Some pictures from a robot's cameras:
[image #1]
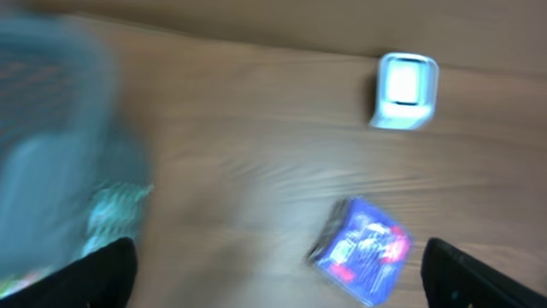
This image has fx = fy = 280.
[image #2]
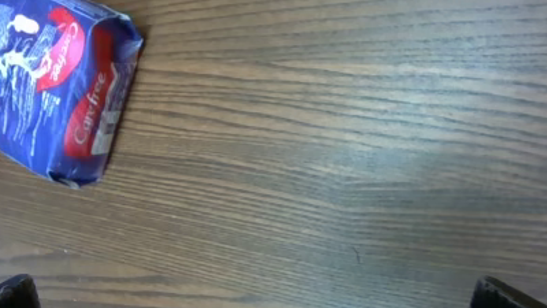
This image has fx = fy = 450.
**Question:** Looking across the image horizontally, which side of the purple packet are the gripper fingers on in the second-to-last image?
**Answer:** left

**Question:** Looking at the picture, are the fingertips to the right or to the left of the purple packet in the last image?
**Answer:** right

